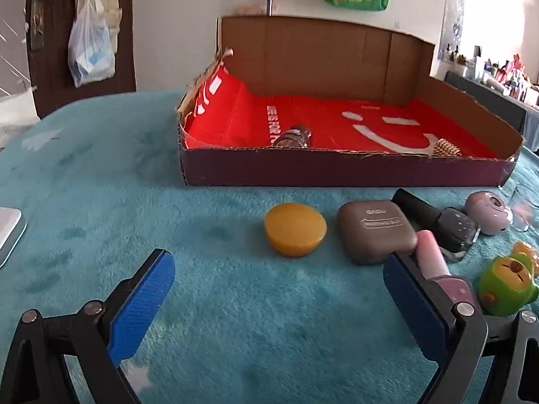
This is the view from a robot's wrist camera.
Operator: In the camera's frame, what displacement brings the lilac rounded compact seen at column 485, row 207 to where the yellow-orange egg-shaped sponge seen at column 295, row 228 is? Give left/right, up/down and forward/back. Report lengths in centimetres.
Robot: 16.5 centimetres to the left / 0.5 centimetres down / 1.6 centimetres back.
Operator: Looking at the gripper camera image, is the yellow-orange egg-shaped sponge narrower than 7.3 centimetres?
Robot: Yep.
